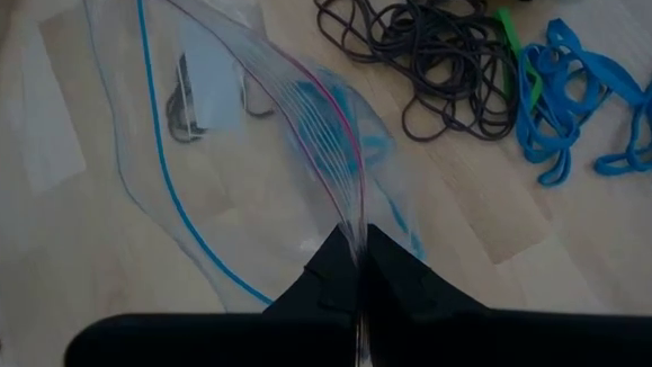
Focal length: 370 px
The depth of the point at (105, 98) is 26.7 cm.
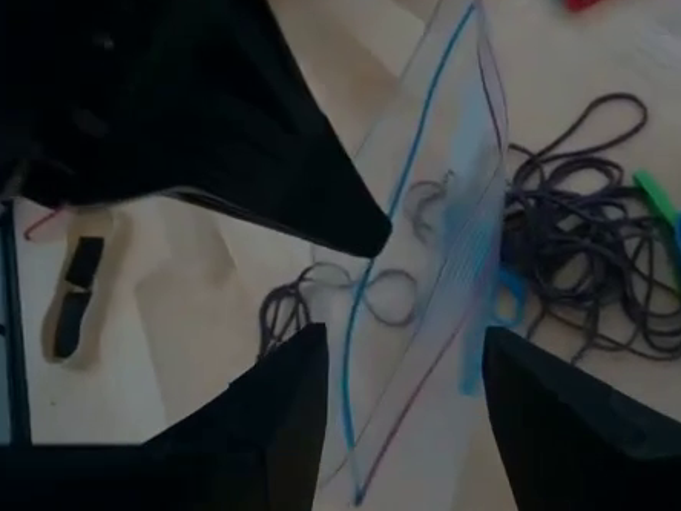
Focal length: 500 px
The depth of the point at (463, 45) is 35.2 cm.
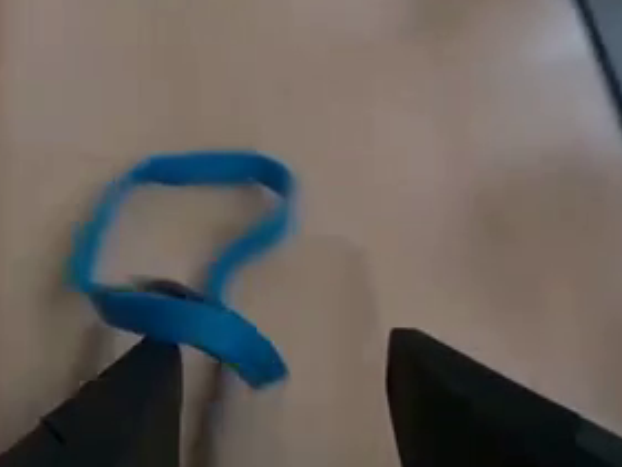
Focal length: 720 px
The depth of the point at (587, 233) is 21.9 cm.
